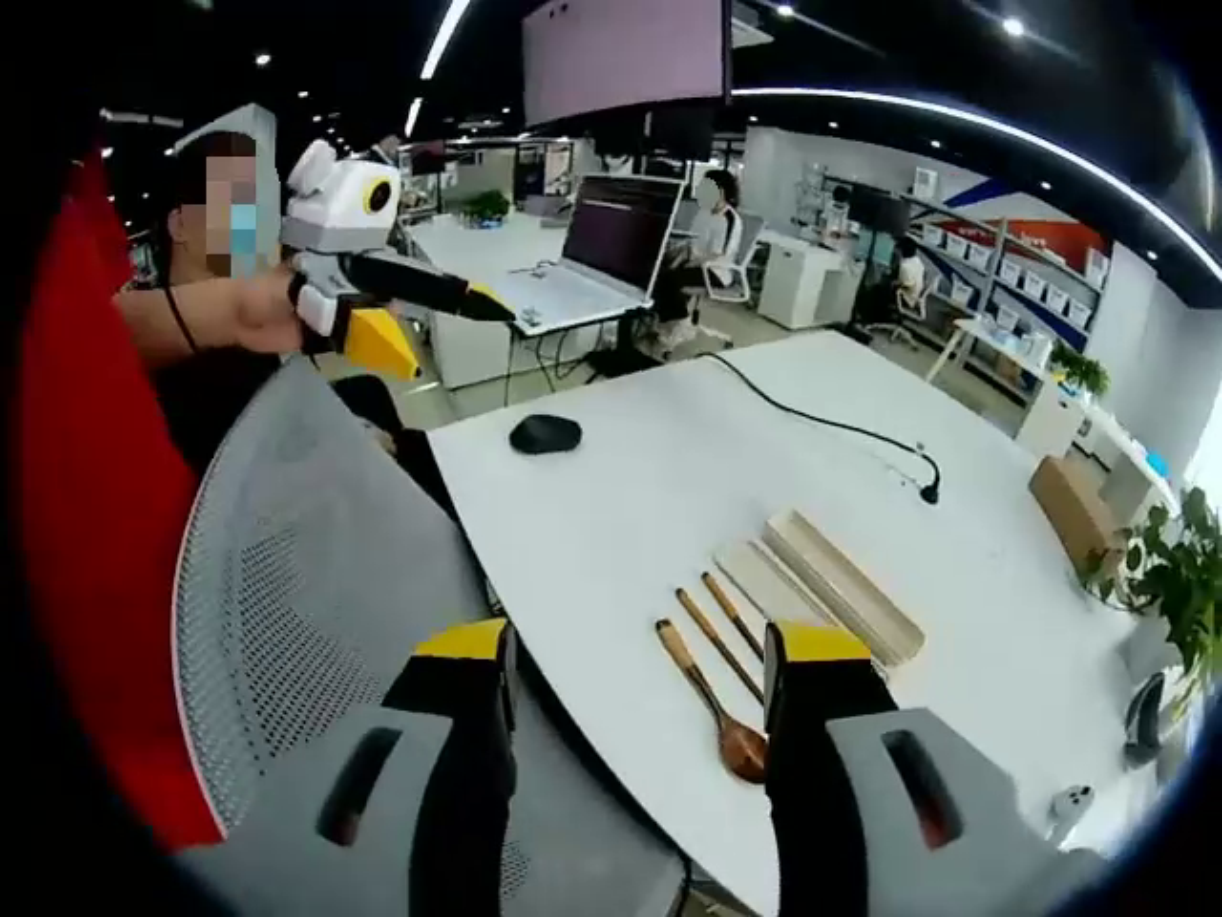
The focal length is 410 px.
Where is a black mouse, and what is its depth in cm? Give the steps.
Position in the image: (541, 434)
Opposite edges: (510, 434), (581, 434)
Size in the image = 581 - 510 = 71 px
Physical size: about 9.9 cm
Depth = focal length * physical size / size in the image = 410 * 9.9 / 71 = 57.2 cm
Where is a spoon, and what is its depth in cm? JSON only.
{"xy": [745, 749], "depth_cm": 24.9}
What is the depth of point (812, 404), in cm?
73.4
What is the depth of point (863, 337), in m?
3.75
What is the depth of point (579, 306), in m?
0.71
